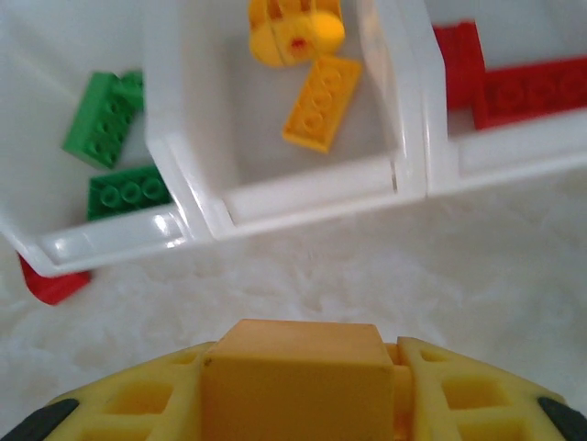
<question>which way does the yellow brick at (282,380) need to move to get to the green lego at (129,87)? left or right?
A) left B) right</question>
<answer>A</answer>
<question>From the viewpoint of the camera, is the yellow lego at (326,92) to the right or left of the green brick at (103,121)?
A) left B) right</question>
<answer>B</answer>
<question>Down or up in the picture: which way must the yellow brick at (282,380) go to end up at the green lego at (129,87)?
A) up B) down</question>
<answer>A</answer>
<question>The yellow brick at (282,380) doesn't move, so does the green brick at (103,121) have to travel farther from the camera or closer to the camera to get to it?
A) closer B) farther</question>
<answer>A</answer>
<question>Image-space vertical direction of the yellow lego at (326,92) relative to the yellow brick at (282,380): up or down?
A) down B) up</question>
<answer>B</answer>
